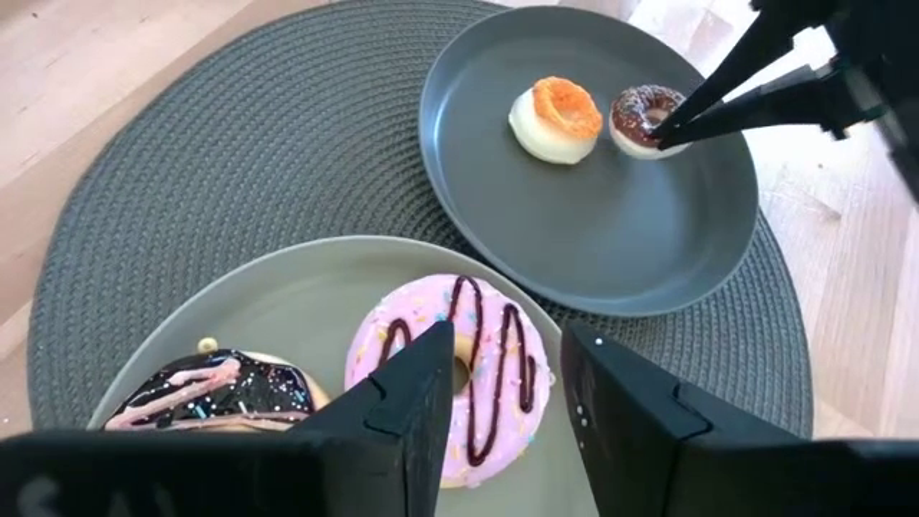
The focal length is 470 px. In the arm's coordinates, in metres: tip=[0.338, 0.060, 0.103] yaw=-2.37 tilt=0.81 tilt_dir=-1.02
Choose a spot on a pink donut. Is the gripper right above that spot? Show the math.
Pink donut: pixel (467, 375)
Spot straight below the gripper: (432, 409)
Offset right in the picture ≈ 0.011 m
Offset up in the picture ≈ 0.011 m
Picture right, in the arm's axes = (cos(yaw), sin(yaw)) = (cos(-2.37), sin(-2.37)) = (-0.717, -0.697)
Picture up, in the arm's axes = (-sin(yaw), cos(yaw)) = (0.697, -0.717)
Move = offset right * picture right + offset up * picture up = 0.011 * (-0.717, -0.697) + 0.011 * (0.697, -0.717) = (0.000, -0.016) m
New position = tip + move = (0.338, 0.060) + (0.000, -0.016) = (0.338, 0.044) m
Distance to move = sqrt(0.000^2 + (-0.016)^2) = 0.016 m
Lined up (within 0.02 m)? 0.016 < 0.02, so yes
